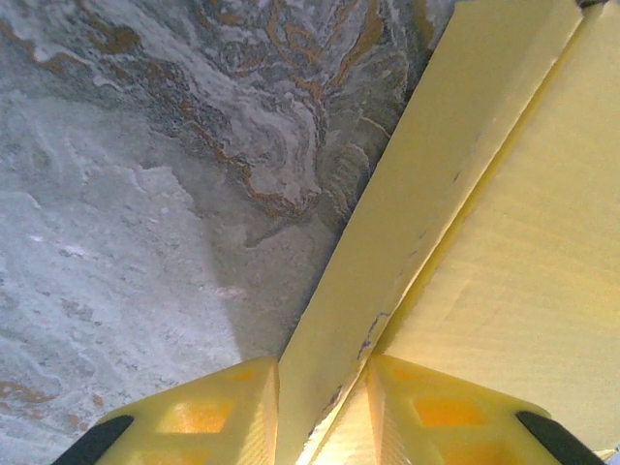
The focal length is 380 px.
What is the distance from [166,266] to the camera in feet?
0.30

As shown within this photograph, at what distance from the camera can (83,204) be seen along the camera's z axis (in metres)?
0.08

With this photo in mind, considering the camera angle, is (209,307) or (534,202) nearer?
(534,202)

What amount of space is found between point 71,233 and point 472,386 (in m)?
0.09

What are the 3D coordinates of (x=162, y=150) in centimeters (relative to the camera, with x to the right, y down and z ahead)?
(-3.2, -1.7, 7.9)

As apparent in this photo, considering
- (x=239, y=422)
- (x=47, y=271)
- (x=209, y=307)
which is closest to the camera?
(x=239, y=422)

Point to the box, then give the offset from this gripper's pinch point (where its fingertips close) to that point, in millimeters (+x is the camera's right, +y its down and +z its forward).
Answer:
[407, 223], offset (18, -37, -13)

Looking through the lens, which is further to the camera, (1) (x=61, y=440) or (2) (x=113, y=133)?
(1) (x=61, y=440)

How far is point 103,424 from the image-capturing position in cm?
6.2

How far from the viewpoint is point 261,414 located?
0.235 ft

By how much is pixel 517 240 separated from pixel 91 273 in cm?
9.8

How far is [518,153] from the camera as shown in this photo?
0.242ft

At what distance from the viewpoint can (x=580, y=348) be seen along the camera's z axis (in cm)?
13.7

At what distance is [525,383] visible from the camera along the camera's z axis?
0.441 feet

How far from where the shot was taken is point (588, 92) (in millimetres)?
73

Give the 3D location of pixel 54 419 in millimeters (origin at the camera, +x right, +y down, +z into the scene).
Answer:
(-72, 51, 104)

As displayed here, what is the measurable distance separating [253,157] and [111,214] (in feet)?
0.11

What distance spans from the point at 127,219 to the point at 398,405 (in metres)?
0.07
